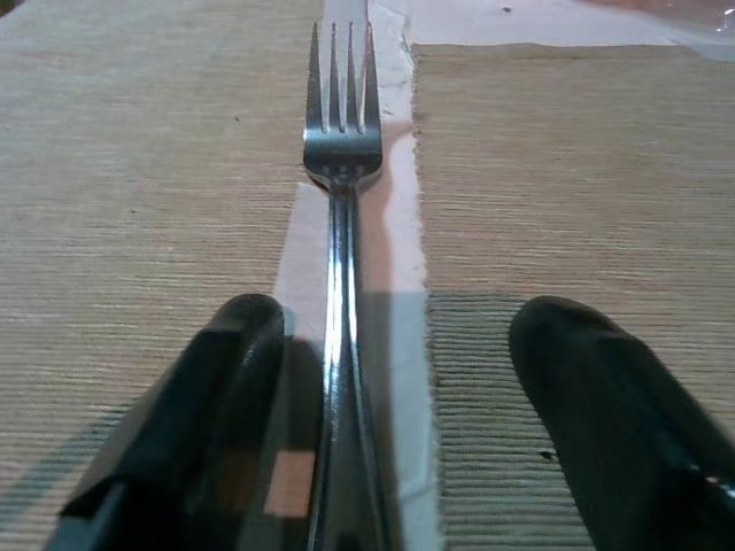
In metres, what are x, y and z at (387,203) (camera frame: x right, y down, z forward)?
(0.005, -0.021, 0.140)

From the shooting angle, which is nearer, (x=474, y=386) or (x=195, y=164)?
(x=474, y=386)

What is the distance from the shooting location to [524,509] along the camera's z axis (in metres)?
0.09

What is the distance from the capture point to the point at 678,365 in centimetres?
10.3

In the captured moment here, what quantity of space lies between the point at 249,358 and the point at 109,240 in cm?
8.2

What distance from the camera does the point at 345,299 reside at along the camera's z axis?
11.3 cm

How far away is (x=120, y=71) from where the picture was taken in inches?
8.14

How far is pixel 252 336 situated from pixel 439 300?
52 mm

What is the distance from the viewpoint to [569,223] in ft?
0.44

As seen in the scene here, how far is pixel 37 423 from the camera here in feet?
0.32

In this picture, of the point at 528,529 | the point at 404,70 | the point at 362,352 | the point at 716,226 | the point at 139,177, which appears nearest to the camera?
the point at 528,529

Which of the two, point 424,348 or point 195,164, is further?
point 195,164

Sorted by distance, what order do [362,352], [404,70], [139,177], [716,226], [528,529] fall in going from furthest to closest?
[404,70] → [139,177] → [716,226] → [362,352] → [528,529]

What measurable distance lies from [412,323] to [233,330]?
0.151 feet

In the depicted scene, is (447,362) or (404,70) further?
(404,70)

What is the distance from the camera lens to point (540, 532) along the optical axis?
0.269 ft

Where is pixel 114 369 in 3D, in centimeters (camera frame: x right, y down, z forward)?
(-5.9, 2.2, 10.6)

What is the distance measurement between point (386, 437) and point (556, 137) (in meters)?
0.12

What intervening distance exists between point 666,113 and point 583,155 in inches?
1.83

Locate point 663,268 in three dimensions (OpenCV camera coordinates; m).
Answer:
(0.077, -0.002, 0.122)

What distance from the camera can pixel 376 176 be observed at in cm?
14.9

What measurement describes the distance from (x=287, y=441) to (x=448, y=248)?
0.07m

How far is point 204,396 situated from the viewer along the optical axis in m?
0.07
